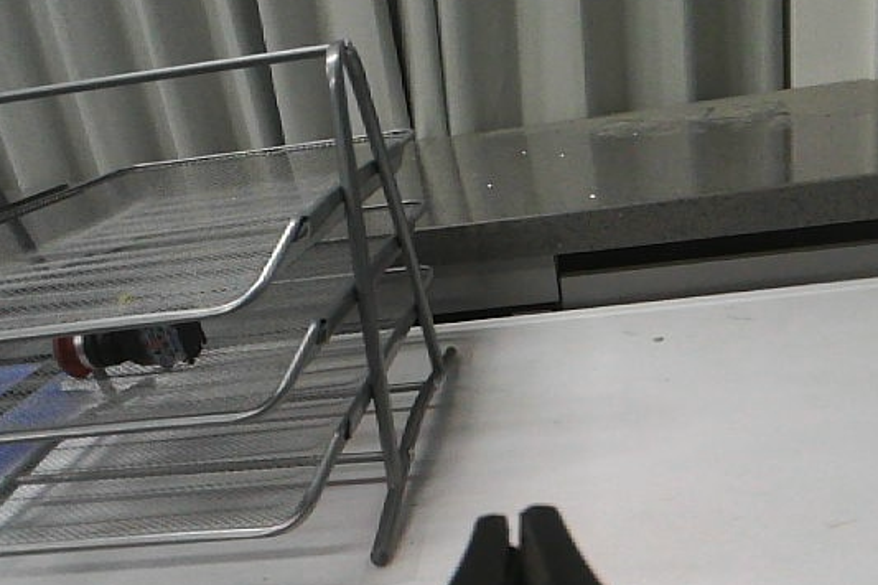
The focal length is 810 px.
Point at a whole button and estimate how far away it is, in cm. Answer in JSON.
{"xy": [132, 348], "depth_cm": 47.9}
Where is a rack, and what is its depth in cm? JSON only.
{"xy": [236, 307], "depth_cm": 38.3}
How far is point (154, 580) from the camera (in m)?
0.47
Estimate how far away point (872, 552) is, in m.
0.41
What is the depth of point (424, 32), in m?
1.22
